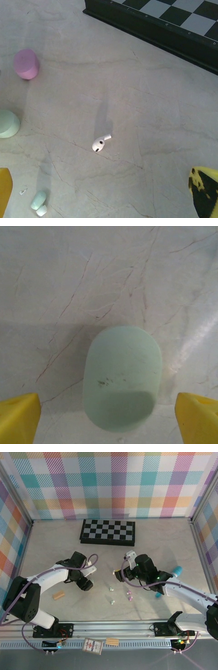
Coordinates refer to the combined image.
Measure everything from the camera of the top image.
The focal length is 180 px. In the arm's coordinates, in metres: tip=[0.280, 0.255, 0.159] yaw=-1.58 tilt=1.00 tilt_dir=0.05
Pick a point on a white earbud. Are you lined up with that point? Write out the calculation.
White earbud: at (100, 143)
Spot straight below the gripper: (111, 198)
Gap right in the image ≈ -0.011 m
Gap up in the image ≈ 0.065 m
Image right, in the arm's axes = (cos(yaw), sin(yaw)) = (cos(-1.58), sin(-1.58)) = (-0.009, -1.000)
Image up, in the arm's axes = (-sin(yaw), cos(yaw)) = (1.000, -0.009)
Move = gap right × image right + gap up × image up = -0.011 × (-0.009, -1.000) + 0.065 × (1.000, -0.009) = (0.065, 0.010) m
Goal = tip + move = (0.280, 0.255) + (0.065, 0.010) = (0.345, 0.265) m
Length of the move = √(0.065² + 0.010²) = 0.066 m
Lined up (within 0.02 m)? 0.066 ≥ 0.02, so no
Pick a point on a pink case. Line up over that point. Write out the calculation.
Pink case: at (26, 64)
Spot straight below the gripper: (111, 198)
Gap right in the image ≈ -0.137 m
Gap up in the image ≈ 0.212 m
Image right, in the arm's axes = (cos(yaw), sin(yaw)) = (cos(-1.58), sin(-1.58)) = (-0.009, -1.000)
Image up, in the arm's axes = (-sin(yaw), cos(yaw)) = (1.000, -0.009)
Move = gap right × image right + gap up × image up = -0.137 × (-0.009, -1.000) + 0.212 × (1.000, -0.009) = (0.213, 0.135) m
Goal = tip + move = (0.280, 0.255) + (0.213, 0.135) = (0.493, 0.390) m
Length of the move = √(0.213² + 0.135²) = 0.252 m
Lined up before the move (within 0.02 m)? 0.252 ≥ 0.02, so no
